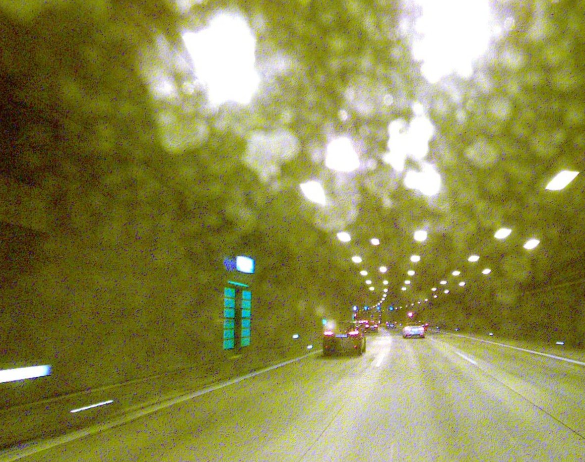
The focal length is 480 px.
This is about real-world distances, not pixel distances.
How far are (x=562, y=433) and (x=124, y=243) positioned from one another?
32.1ft

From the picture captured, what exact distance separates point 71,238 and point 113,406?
10.5ft

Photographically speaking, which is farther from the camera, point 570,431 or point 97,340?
point 97,340

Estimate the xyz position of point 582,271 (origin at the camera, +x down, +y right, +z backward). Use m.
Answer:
(1.89, 15.87, -23.81)

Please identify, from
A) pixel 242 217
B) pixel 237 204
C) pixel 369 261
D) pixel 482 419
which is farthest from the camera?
pixel 369 261

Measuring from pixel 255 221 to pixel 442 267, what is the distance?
54.5ft

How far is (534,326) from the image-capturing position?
105 feet

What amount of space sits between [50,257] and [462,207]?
10713mm

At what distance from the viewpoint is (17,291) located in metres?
8.95

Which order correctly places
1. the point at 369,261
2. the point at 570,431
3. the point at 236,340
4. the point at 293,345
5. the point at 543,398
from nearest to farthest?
the point at 570,431 → the point at 543,398 → the point at 236,340 → the point at 293,345 → the point at 369,261

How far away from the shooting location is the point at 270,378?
43.8ft

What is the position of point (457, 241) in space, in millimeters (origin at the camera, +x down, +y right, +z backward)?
(311, 7287, -20531)

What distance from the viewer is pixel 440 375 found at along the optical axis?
1240cm

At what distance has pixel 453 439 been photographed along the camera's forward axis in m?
5.45

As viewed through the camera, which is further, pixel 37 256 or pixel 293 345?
pixel 293 345

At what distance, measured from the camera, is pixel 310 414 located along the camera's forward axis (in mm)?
7747

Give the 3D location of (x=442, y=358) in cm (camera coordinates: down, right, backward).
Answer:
(493, 596, -1807)

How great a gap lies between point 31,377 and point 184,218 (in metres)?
6.49

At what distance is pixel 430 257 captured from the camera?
26.0 m

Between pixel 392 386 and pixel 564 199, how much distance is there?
7.35 meters

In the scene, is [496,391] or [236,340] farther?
[236,340]

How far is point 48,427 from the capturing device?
7.70 metres

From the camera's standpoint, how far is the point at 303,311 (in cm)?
2978
